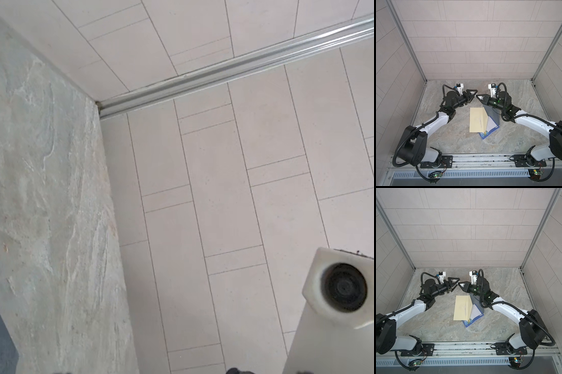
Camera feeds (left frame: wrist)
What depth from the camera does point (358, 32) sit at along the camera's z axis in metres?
0.740

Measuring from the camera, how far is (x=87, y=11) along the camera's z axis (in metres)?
0.562

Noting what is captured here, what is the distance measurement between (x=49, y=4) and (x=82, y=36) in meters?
0.085

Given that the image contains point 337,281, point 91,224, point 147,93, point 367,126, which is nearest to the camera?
point 337,281

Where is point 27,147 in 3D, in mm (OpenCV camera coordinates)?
(-233, -53, 496)

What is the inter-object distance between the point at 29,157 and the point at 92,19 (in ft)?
0.817

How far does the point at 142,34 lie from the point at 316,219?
497mm

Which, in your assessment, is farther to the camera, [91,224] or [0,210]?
[91,224]

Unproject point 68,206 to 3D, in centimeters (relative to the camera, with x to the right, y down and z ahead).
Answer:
(-19.8, 3.2, 56.7)

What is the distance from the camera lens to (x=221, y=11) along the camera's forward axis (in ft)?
2.041

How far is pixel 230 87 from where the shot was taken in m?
0.802

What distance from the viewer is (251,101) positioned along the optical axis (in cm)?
78.8

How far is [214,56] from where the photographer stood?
75.6 cm

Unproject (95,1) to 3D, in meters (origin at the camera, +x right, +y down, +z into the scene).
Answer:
(-0.146, -0.273, 0.543)

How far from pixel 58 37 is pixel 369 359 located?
24.81 inches

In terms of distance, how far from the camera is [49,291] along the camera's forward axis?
469mm

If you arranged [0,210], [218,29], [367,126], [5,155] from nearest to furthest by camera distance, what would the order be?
[0,210], [5,155], [218,29], [367,126]

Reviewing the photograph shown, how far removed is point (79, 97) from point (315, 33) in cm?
51.8

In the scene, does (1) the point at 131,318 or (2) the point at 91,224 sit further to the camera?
(1) the point at 131,318

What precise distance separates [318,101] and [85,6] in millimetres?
508

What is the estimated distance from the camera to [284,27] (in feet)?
2.311

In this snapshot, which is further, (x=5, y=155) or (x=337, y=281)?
(x=5, y=155)

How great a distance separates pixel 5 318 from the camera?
1.257 feet
